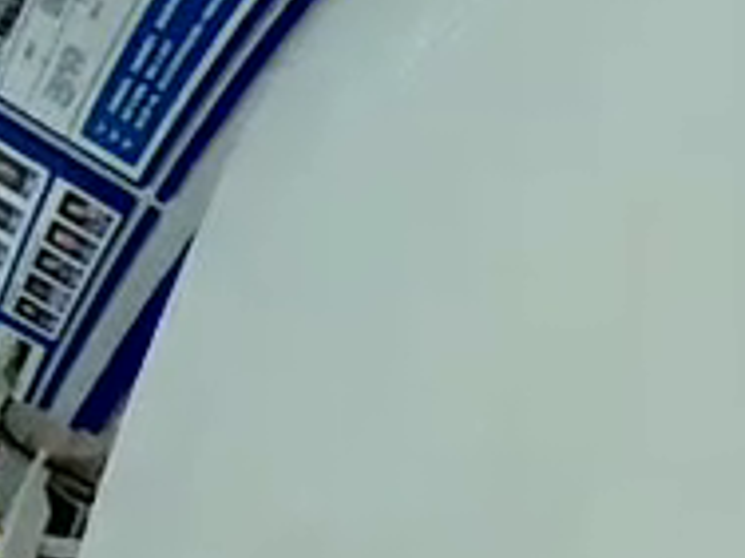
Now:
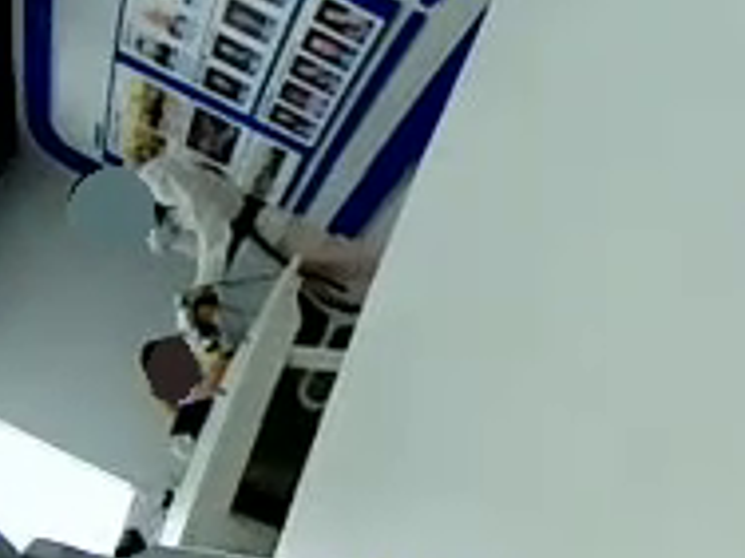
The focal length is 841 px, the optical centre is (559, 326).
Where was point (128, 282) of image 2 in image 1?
out of view
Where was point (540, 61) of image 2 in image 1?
[231, 273]
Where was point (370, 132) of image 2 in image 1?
[108, 328]
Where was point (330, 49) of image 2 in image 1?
[72, 242]
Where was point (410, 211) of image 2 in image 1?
[134, 403]
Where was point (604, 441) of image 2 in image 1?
[242, 551]
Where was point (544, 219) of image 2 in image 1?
[220, 405]
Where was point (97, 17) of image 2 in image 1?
out of view
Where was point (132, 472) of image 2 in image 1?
out of view
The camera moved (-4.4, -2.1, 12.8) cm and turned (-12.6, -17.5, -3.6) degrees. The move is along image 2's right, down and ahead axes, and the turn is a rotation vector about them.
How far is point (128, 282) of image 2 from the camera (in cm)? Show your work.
Same point in image 1: out of view, so can't triangulate
Depth by eye ≈ 396.4 cm
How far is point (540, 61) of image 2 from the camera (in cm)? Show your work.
Same point in image 1: (231, 273)
Lens distortion: too large to triangulate
Depth by eye ≈ 57.4 cm
